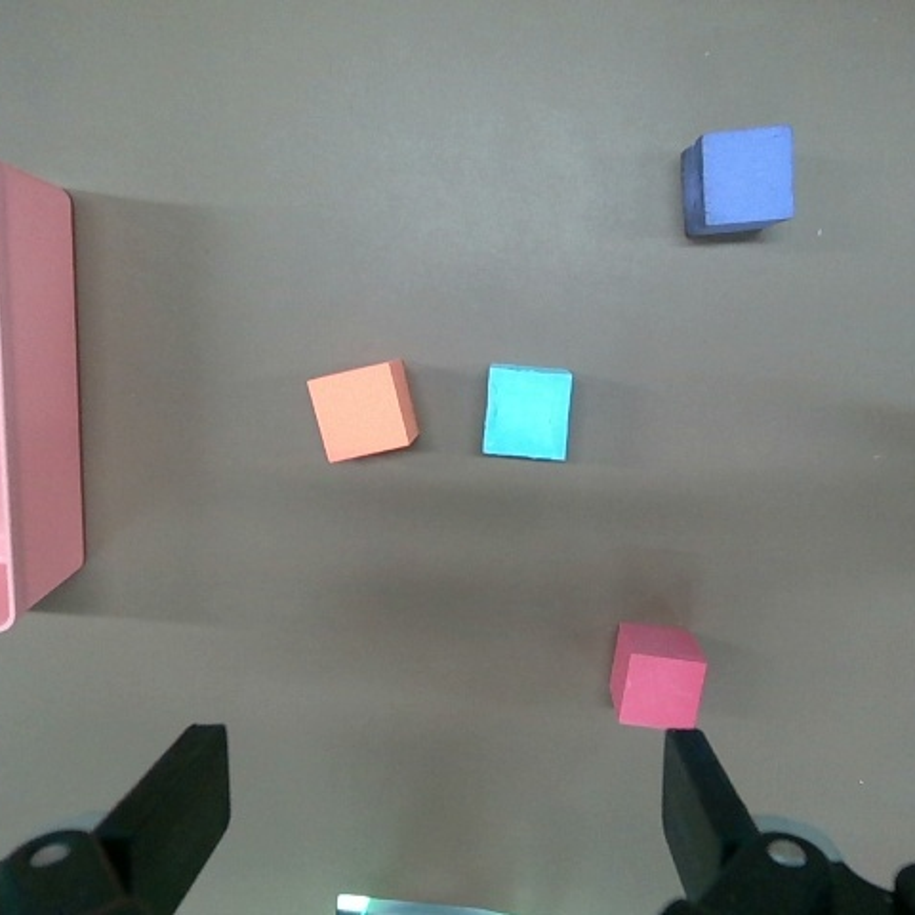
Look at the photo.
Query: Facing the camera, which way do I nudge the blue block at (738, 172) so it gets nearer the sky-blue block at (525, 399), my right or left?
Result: right
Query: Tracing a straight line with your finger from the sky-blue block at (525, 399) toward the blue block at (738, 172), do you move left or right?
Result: right
